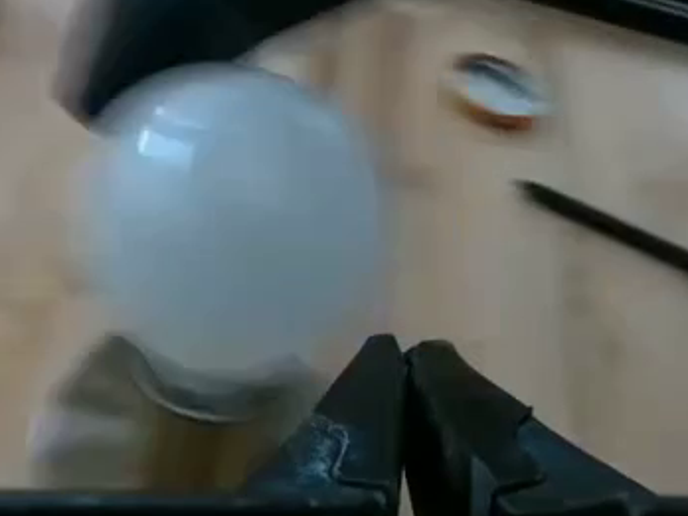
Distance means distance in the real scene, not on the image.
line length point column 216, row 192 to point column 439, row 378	6.6 centimetres.
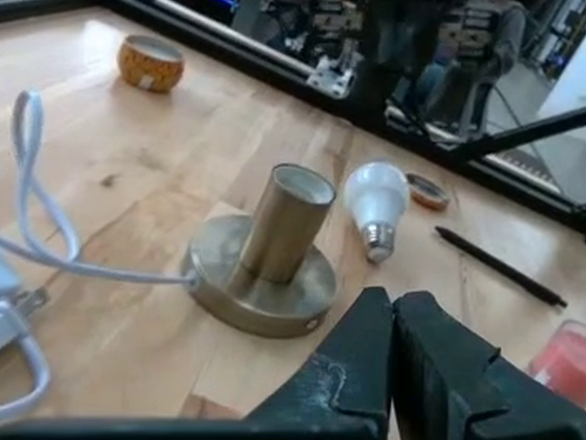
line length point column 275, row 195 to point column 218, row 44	46.1 centimetres.
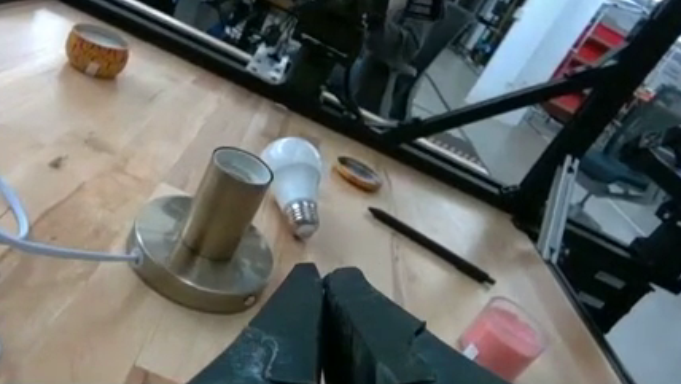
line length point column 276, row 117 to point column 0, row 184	39.0 centimetres.
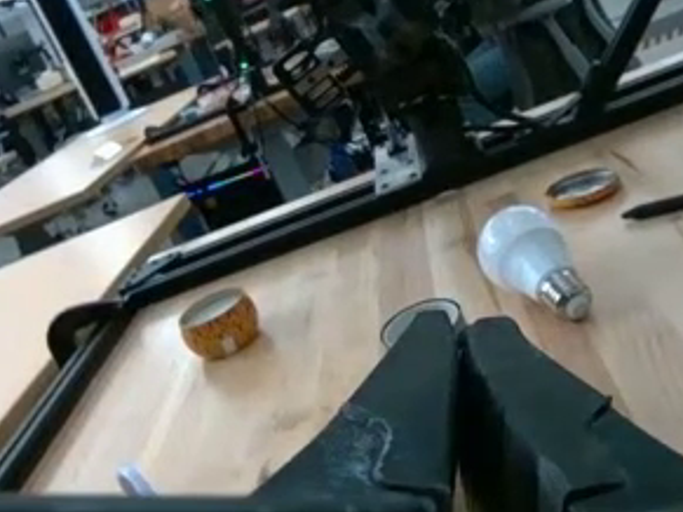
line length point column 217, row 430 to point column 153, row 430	6.4 centimetres.
